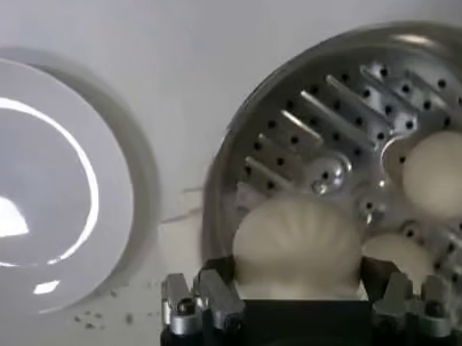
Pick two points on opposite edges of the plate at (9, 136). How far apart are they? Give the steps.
True size ≈ 31.6 cm
Opposite edges: (21, 64), (21, 313)
Size in the image = 313 − 64 = 249 px
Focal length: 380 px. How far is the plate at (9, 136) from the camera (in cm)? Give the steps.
Distance from the camera = focal length × true size ÷ size in the image = 380 × 31.6 ÷ 249 = 48.2 cm
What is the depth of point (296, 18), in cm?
44.7
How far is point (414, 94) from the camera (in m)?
0.336
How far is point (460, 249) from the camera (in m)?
0.370
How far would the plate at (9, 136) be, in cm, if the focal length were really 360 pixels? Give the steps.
Distance from the camera = focal length × true size ÷ size in the image = 360 × 31.6 ÷ 249 = 45.7 cm
